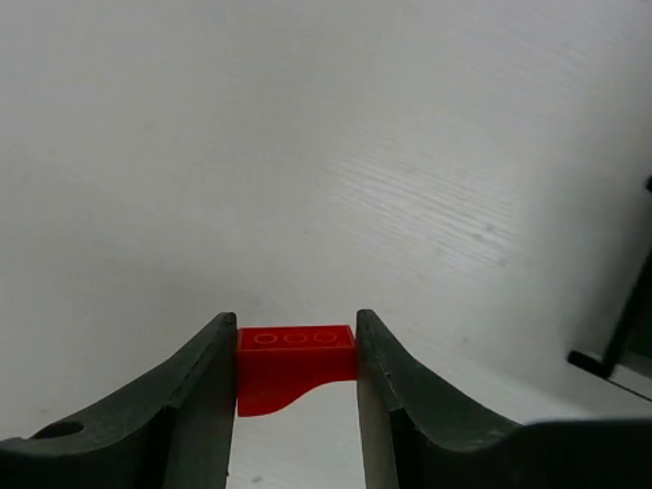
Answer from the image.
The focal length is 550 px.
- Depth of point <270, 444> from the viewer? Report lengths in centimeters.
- about 28.0 centimeters
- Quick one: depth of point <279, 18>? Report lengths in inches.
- about 10.9 inches
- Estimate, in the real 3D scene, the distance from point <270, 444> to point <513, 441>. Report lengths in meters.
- about 0.261 meters
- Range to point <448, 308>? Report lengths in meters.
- about 0.282 meters
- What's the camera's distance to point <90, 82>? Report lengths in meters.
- about 0.275 meters
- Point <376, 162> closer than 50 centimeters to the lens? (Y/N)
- Y
